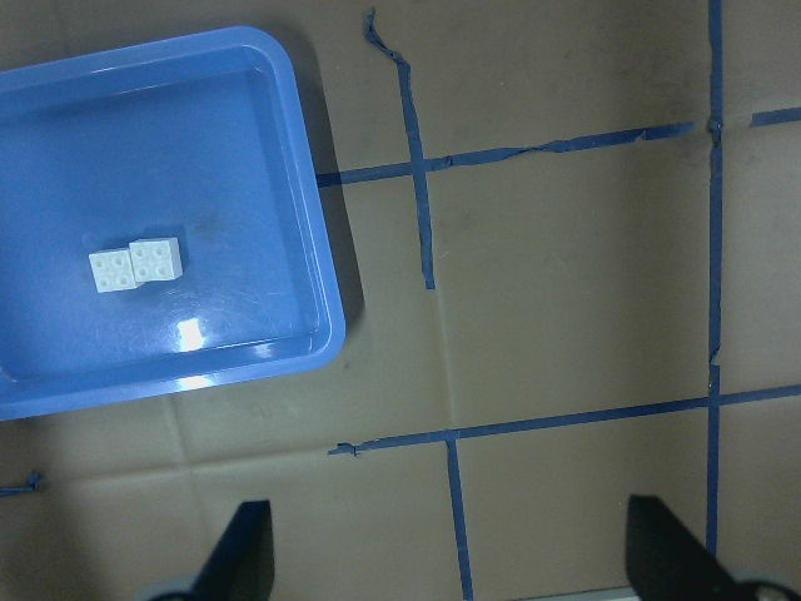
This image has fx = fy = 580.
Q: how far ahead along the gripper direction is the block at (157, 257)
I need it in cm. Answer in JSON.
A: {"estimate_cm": 30.9}
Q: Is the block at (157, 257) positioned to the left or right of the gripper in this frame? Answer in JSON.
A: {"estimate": "left"}
